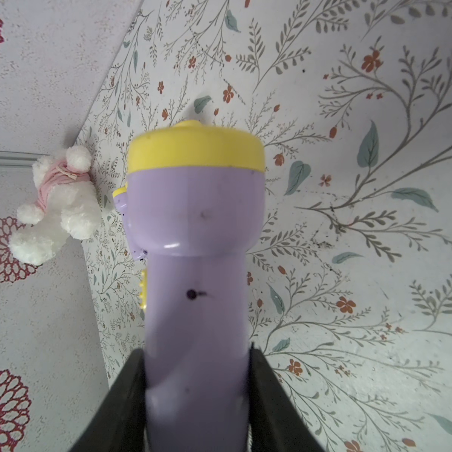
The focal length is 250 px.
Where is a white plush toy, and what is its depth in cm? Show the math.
Position in the image: (65, 212)
Edges: (42, 263), (83, 146)
Apparent size = √((83 − 42)² + (263 − 146)²) = 124 px
Actual size ≈ 25.2 cm
Distance from the camera = focal length × actual size ÷ apparent size = 250 × 25.2 ÷ 124 = 50.8 cm
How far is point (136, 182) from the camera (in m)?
0.08
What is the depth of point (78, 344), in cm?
72.7
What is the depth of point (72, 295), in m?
0.75
